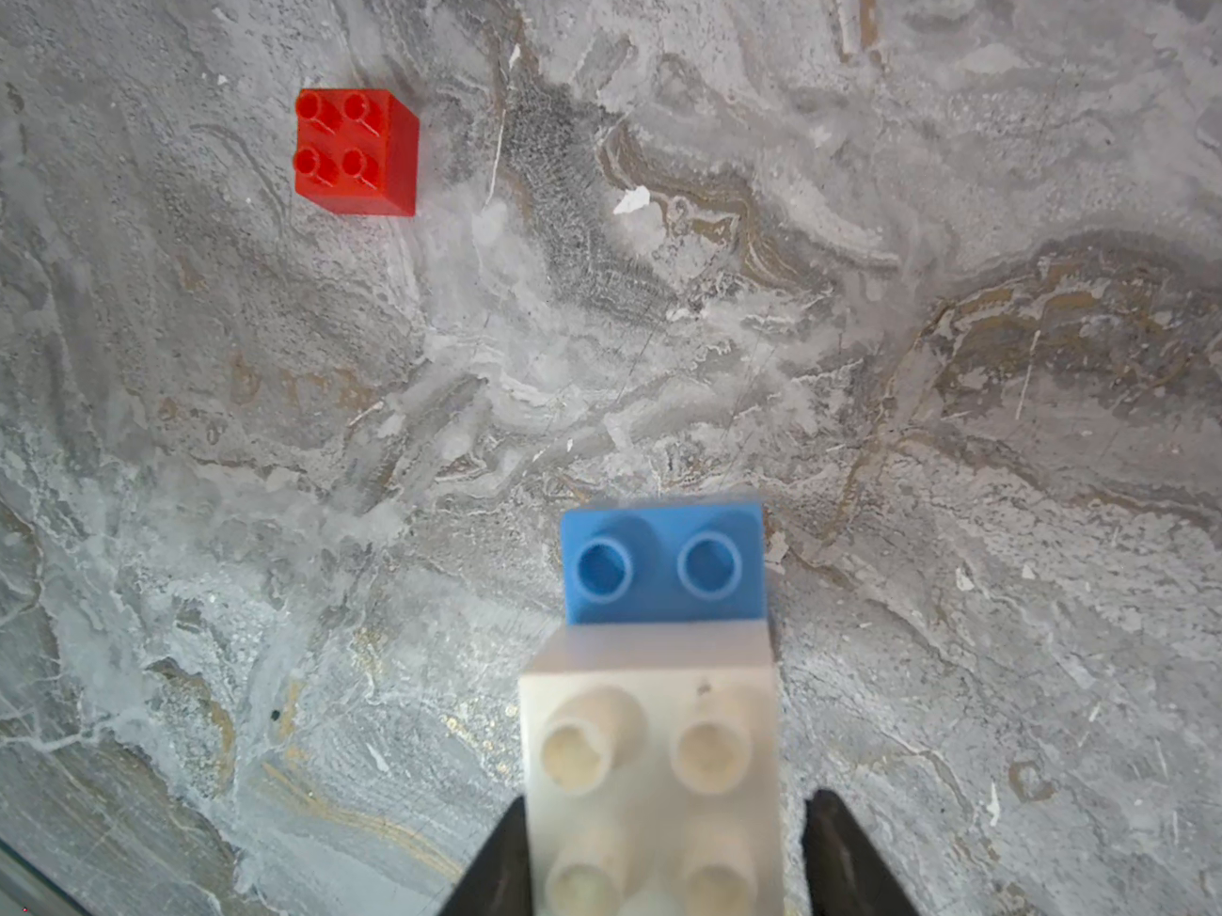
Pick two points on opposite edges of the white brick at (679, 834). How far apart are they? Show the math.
Real size ≈ 3.1 cm
Edge pixels: (529, 839), (779, 832)
Size in pixels = √((779 - 529)² + (839 - 832)²) = 250 px
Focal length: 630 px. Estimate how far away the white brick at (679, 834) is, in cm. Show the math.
Distance from the camera = focal length × real size / size in pixels = 630 × 3.1 / 250 = 7.8 cm
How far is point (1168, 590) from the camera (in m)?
0.196
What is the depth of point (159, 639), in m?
0.243
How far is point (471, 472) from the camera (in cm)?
22.4
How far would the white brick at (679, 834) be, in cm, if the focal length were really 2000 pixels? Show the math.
Distance from the camera = focal length × real size / size in pixels = 2000 × 3.1 / 250 = 24.8 cm
